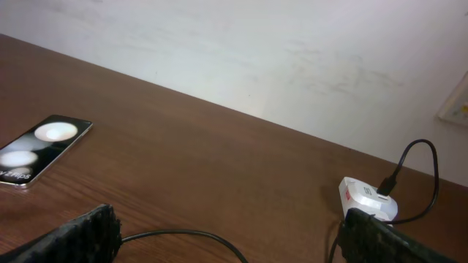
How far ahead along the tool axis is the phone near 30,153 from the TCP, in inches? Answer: 8.2 in.
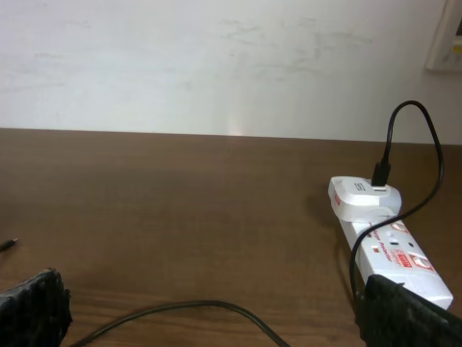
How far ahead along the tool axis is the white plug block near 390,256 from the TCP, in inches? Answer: 6.8 in.
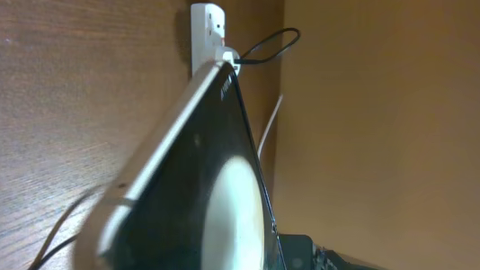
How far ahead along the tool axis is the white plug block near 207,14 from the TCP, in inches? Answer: 15.3 in.
